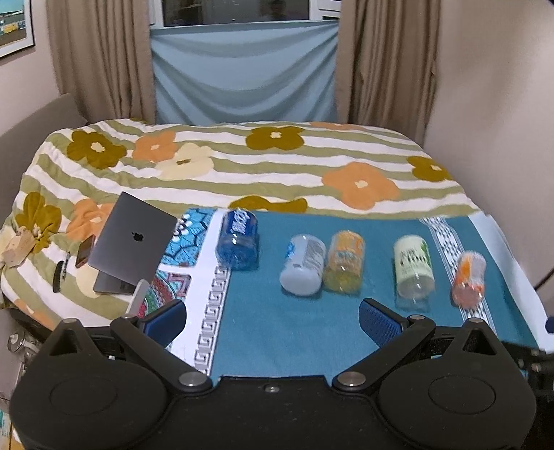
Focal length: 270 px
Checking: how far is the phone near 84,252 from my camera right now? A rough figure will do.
It's about 69 cm away.
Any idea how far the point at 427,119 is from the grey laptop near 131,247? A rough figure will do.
Roughly 160 cm in a straight line.
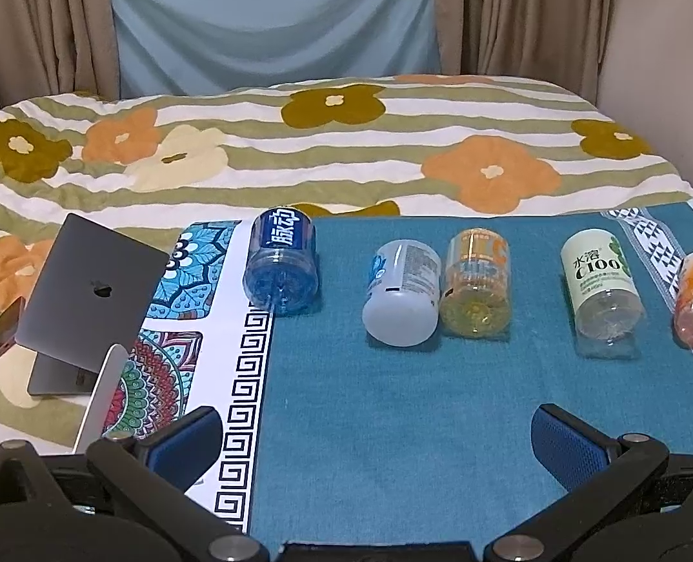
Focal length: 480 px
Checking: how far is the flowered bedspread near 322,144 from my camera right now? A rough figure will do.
It's about 105 cm away.
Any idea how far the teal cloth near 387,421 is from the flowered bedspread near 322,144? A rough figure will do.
Roughly 81 cm in a straight line.
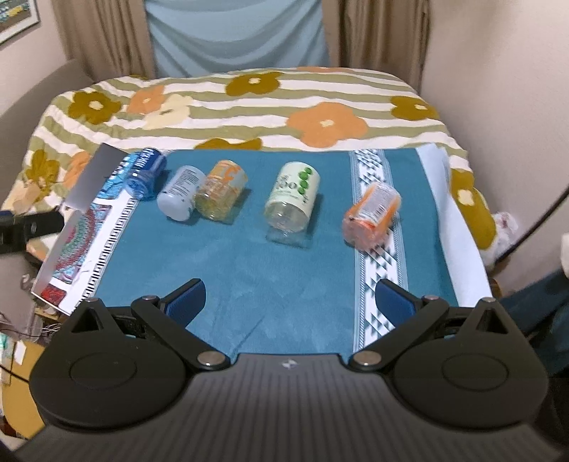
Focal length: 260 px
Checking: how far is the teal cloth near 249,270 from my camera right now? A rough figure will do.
It's about 35 cm away.
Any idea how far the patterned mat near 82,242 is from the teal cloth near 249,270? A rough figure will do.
Roughly 34 cm in a straight line.
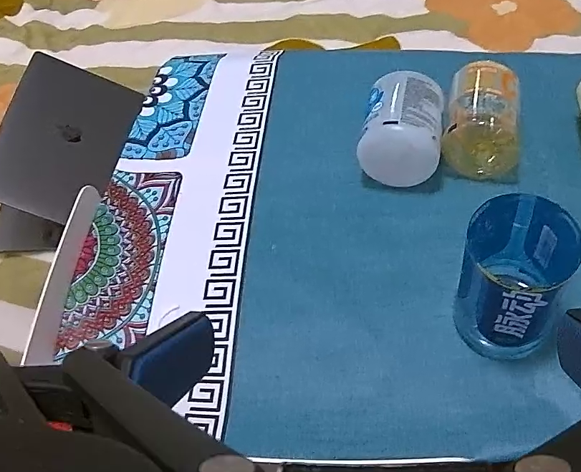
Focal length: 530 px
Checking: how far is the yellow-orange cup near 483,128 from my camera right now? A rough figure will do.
It's about 35 cm away.
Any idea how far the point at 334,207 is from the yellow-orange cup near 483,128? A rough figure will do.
Roughly 12 cm in a straight line.
